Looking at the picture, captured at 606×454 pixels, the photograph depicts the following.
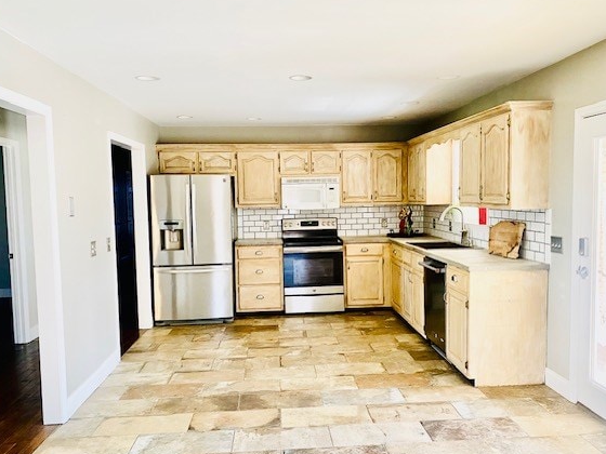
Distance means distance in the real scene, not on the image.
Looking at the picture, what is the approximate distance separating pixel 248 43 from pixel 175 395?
2.52 m

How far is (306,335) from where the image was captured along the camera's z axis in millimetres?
5105

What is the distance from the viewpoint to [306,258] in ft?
19.3

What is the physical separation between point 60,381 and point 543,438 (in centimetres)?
305

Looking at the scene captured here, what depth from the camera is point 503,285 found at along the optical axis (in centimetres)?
363

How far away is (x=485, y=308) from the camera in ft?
11.9

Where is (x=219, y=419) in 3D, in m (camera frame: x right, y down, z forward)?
(-0.55, 1.27, 3.22)

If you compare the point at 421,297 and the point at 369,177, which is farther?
the point at 369,177

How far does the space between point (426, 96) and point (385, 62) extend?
1.38 m

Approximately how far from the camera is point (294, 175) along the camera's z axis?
242 inches

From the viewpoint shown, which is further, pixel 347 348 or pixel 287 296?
pixel 287 296

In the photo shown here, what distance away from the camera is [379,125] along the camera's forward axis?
6.53 m

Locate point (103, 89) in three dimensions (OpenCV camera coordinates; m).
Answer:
(-1.64, -1.14, 4.11)

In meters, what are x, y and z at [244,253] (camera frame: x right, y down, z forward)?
(-0.70, 0.32, 5.88)

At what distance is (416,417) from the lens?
3149 mm

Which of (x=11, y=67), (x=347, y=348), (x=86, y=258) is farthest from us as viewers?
(x=347, y=348)

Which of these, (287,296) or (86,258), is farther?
(287,296)

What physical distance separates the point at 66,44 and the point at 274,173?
3348 millimetres

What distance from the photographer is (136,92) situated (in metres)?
4.28

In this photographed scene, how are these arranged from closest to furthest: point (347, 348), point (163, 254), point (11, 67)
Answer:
point (11, 67), point (347, 348), point (163, 254)

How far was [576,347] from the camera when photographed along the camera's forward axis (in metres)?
3.31

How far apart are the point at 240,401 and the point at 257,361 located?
0.85m

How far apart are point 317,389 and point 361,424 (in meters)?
0.64
